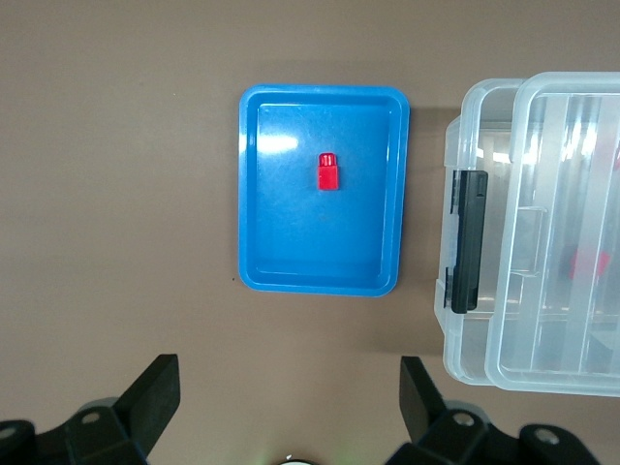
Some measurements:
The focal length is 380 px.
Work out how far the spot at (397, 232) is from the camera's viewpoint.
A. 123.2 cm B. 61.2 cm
B
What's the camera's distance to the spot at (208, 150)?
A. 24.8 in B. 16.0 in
A
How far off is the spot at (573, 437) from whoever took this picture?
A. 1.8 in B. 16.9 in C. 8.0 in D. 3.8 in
D
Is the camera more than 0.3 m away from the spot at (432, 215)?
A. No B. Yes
B
